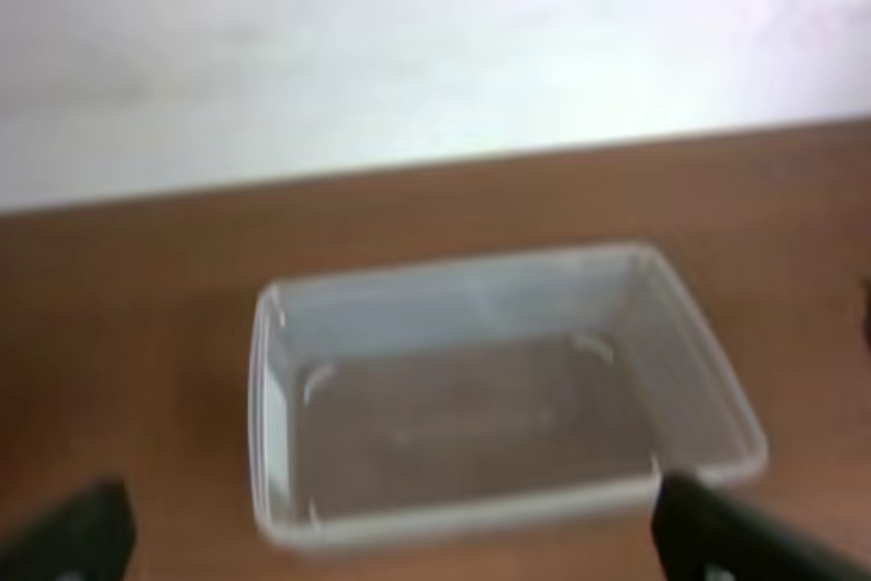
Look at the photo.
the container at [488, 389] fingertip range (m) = 0.39
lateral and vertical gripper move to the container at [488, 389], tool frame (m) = right: 0.08, then down: 0.20
